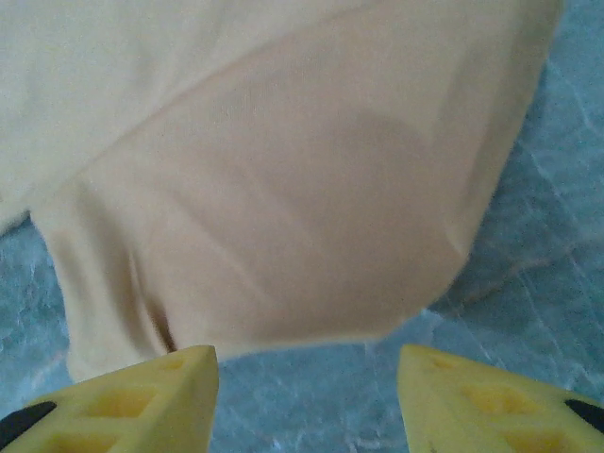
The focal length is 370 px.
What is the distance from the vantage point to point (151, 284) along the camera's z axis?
14.0 cm

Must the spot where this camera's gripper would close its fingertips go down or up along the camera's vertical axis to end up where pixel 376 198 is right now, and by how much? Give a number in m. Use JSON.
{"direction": "up", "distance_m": 0.042}

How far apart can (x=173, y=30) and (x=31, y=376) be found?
0.702 feet

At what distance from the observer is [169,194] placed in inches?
5.14

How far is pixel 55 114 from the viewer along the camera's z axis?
0.141m

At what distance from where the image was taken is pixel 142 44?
0.384ft

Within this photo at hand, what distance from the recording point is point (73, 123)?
5.46 inches

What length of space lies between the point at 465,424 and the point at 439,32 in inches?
3.23

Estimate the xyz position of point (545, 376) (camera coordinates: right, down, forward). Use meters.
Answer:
(0.066, 0.042, 0.101)

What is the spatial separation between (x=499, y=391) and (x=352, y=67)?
81 millimetres

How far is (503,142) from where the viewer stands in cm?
8.8

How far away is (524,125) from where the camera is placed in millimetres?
85

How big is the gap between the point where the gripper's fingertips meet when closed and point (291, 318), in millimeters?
28

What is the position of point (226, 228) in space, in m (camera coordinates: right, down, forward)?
(-0.027, 0.002, 0.124)

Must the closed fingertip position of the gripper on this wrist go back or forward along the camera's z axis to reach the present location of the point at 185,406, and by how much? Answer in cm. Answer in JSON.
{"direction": "back", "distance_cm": 2.3}

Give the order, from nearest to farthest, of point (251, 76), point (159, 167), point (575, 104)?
point (575, 104)
point (251, 76)
point (159, 167)

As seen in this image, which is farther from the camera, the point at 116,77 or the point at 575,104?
the point at 116,77

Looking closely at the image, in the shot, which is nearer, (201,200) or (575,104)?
(575,104)

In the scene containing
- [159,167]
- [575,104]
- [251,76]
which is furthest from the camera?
[159,167]

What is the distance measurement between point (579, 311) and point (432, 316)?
0.036 metres

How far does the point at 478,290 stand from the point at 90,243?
0.447ft

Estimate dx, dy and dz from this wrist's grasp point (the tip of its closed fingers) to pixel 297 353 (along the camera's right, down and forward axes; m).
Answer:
(-0.003, 0.011, 0.039)

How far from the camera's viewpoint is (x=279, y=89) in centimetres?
10.5

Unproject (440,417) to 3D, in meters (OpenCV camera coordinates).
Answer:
(0.024, 0.035, 0.066)

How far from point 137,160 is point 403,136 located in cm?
9.3

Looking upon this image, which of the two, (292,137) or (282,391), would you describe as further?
(282,391)

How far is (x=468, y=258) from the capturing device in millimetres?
99
